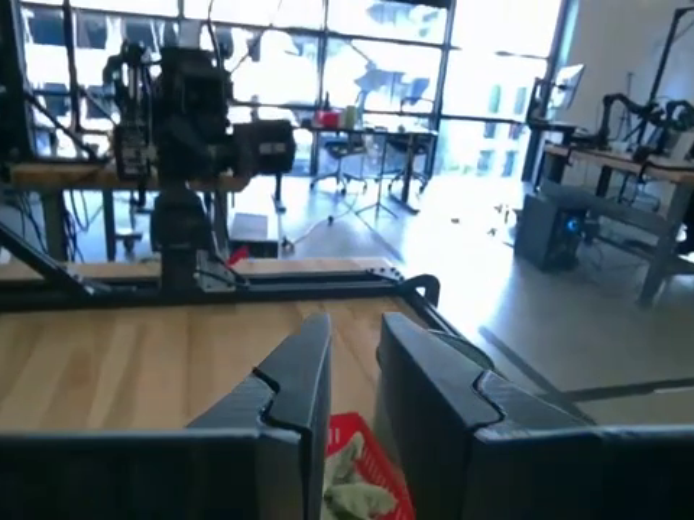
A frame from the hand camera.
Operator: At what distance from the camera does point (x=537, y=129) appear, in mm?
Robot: 3900
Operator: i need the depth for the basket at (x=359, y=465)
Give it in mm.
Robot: 372
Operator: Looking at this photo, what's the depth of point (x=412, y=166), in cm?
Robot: 470.7
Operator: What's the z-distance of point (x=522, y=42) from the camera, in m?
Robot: 4.643
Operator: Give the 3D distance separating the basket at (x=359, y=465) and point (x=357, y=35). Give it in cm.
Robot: 463.3
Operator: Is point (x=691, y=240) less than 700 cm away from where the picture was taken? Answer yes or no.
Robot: yes
